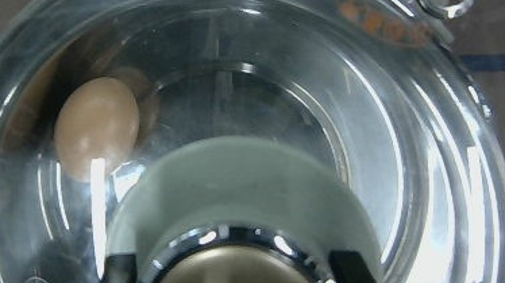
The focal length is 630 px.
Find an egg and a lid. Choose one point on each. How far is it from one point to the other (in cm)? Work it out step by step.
Egg: pixel (96, 128), depth ≈ 27.9 cm
Lid: pixel (351, 103), depth ≈ 27.6 cm
Gap in the image plane ≈ 11.3 cm
Depth gap = 27.9 − 27.6 = 0.3 cm
Straight-line distance = √(gap in the image plane² + depth gap²) = √(11.3² + 0.3²) = 11.3 cm
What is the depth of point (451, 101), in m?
0.245
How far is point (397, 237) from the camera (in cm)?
27.1
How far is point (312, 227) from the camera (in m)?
0.151
